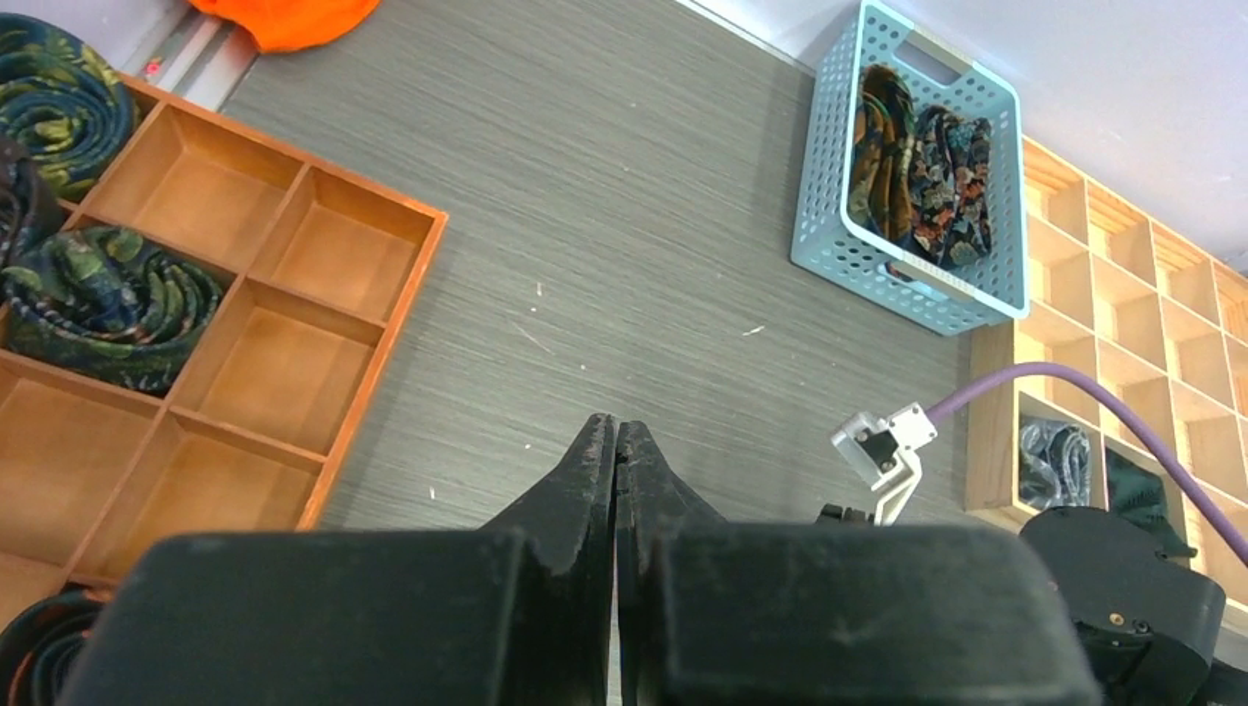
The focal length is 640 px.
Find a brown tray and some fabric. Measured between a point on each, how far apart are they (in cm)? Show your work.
Brown tray: at (131, 469), depth ~ 30.8 cm
Fabric: at (115, 305), depth ~ 30.8 cm
Offset in the image plane ~ 8.1 cm
Depth offset = 30.8 - 30.8 = 0.0 cm
Total distance = sqrt(offset in the image plane**2 + depth offset**2) = sqrt(8.1**2 + 0.0**2) = 8.1 cm
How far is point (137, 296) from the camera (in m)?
0.323
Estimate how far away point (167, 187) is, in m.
0.396
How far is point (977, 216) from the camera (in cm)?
62.9
